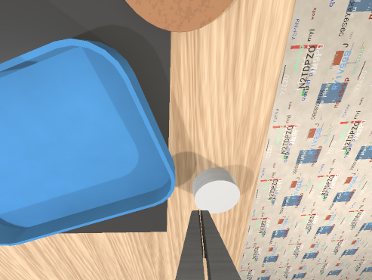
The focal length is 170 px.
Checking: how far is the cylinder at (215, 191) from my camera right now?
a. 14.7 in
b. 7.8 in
b

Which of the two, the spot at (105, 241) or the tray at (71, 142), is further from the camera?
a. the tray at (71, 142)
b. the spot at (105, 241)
b

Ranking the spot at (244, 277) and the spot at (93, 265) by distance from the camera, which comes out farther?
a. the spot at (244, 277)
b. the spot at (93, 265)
a

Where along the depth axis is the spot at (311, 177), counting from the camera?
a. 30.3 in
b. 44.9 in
b

